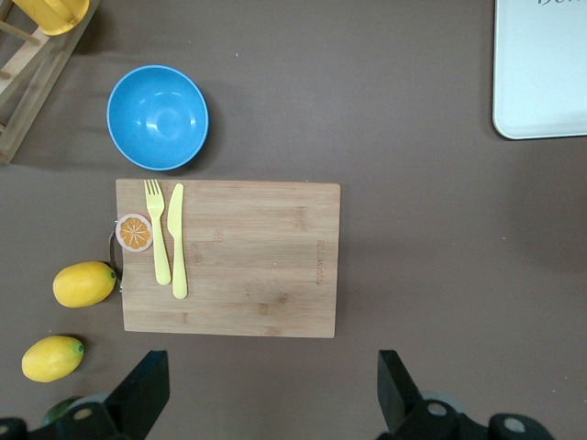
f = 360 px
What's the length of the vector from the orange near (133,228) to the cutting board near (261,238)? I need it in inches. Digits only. 7.5
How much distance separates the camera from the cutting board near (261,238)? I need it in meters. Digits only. 0.525
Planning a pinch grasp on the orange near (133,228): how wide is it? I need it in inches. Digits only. 2.1
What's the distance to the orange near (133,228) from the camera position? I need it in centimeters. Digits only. 52.4
